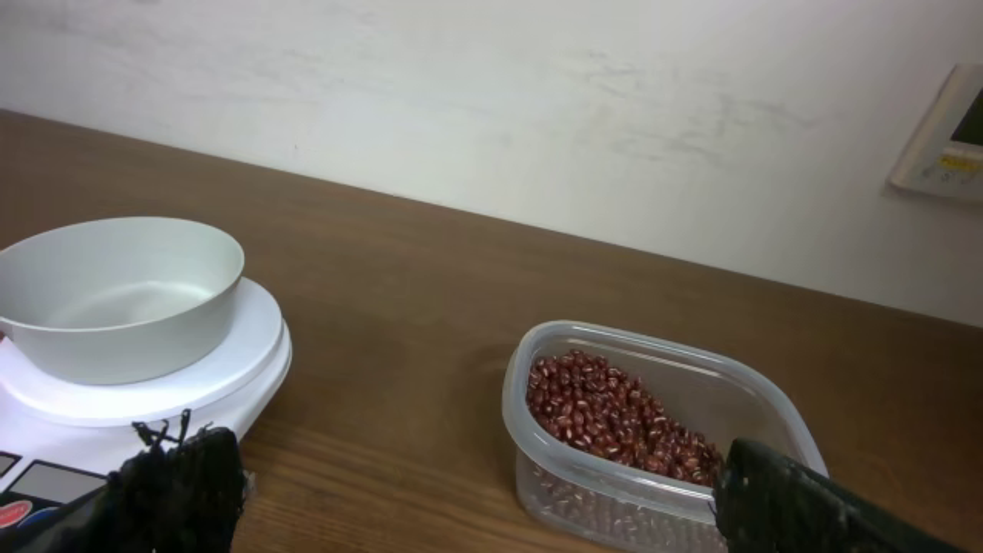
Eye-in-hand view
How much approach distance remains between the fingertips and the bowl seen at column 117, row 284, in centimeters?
21.1 centimeters
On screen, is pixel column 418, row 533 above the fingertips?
no
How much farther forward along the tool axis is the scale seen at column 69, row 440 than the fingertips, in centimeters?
11.5 centimeters
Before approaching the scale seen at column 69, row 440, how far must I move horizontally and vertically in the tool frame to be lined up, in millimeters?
207 millimeters to the left / 105 millimeters down
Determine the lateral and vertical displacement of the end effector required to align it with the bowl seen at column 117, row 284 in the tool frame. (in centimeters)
23.8 centimeters to the left / 6.5 centimeters down
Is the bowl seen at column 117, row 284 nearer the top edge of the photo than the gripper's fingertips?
yes
